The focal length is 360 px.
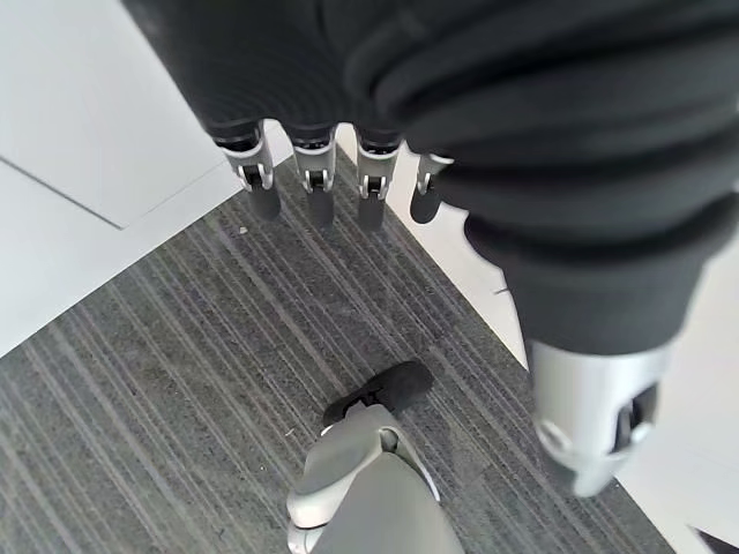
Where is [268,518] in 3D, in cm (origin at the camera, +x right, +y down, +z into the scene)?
(-17.0, 34.5, 56.2)

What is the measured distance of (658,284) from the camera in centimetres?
6.2

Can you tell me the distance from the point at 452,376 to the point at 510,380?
0.315 feet

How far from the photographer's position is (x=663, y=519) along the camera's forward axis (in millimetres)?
609

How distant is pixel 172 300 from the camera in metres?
0.605

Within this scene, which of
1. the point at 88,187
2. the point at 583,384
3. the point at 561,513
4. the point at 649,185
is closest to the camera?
the point at 649,185

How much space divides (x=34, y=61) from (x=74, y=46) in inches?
1.35

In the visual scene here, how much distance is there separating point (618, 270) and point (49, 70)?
45.2 centimetres

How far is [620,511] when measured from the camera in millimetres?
567

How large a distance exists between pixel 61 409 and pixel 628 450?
75.7 centimetres

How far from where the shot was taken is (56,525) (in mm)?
552

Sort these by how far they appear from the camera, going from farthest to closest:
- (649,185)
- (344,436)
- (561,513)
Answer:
(561,513) > (344,436) > (649,185)

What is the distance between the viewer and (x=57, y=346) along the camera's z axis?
0.586 m

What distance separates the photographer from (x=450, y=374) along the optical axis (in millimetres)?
595

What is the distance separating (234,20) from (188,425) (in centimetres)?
63.8

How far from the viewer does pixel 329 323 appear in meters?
0.603

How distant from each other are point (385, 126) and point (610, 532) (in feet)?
2.375

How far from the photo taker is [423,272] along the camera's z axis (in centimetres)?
61.6

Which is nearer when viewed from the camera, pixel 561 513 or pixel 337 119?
pixel 337 119

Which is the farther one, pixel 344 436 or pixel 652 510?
pixel 652 510

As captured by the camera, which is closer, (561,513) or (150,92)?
(150,92)

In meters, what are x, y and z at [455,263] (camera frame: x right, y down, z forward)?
(0.126, -0.054, 0.585)

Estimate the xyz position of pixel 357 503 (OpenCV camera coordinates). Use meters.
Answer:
(-0.014, 0.138, 0.241)
